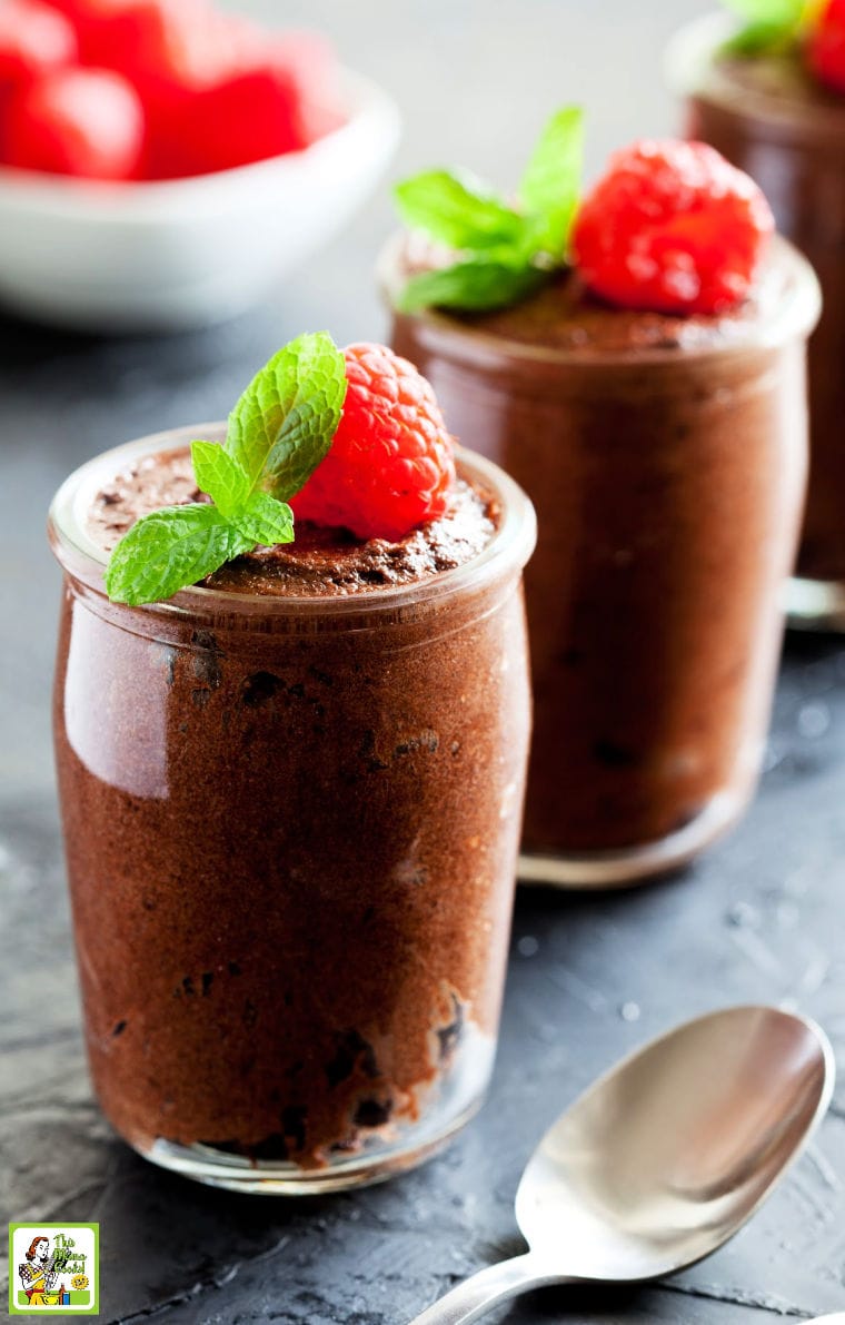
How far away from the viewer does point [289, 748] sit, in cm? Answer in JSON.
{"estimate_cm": 33.6}
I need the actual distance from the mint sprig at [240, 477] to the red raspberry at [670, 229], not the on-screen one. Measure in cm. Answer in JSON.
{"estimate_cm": 10.2}
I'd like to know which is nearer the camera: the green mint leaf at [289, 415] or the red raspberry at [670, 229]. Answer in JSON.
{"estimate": "green mint leaf"}
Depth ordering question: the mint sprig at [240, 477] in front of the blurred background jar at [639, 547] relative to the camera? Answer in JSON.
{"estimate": true}
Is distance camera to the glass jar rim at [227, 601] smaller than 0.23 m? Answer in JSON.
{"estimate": false}
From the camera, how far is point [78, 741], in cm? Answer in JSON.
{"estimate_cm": 35.3}
